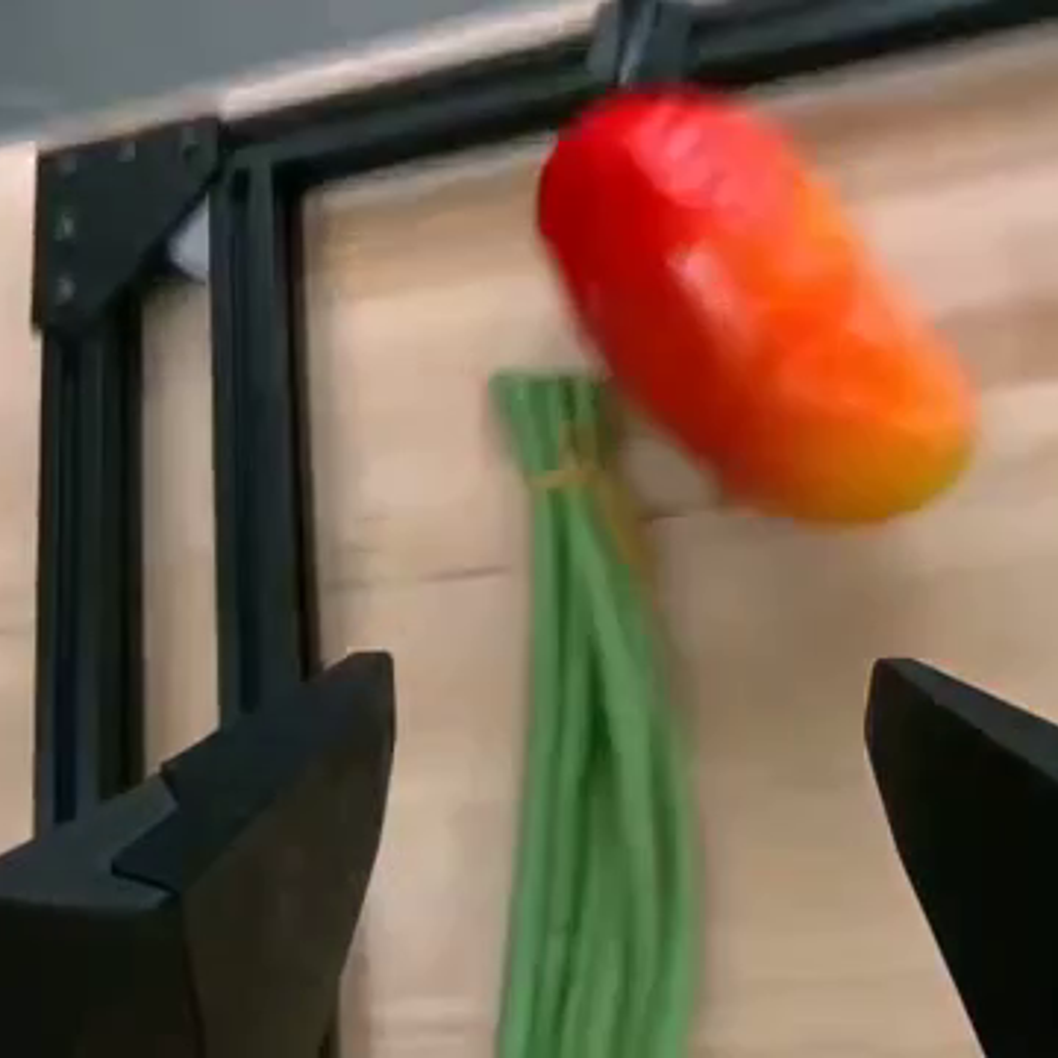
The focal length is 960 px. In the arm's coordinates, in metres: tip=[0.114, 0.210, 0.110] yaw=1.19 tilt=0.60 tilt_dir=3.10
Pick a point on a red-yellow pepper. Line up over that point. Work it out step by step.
Red-yellow pepper: at (809, 398)
Going straight down, the gripper lands at: (727, 726)
Error right in the image ≈ 0.024 m
Error up in the image ≈ 0.074 m
Image right, in the arm's axes = (cos(yaw), sin(yaw)) = (cos(1.19), sin(1.19)) = (0.372, 0.928)
Image up, in the arm's axes = (-sin(yaw), cos(yaw)) = (-0.928, 0.372)
Move = error right * image right + error up * image up = 0.024 * (0.372, 0.928) + 0.074 * (-0.928, 0.372) = (-0.060, 0.050) m
New position = tip + move = (0.114, 0.210) + (-0.060, 0.050) = (0.054, 0.260) m
Length of the move = sqrt((-0.060)^2 + 0.050^2) = 0.078 m
Lined up before the move (within 0.02 m)? 0.078 >= 0.02, so no
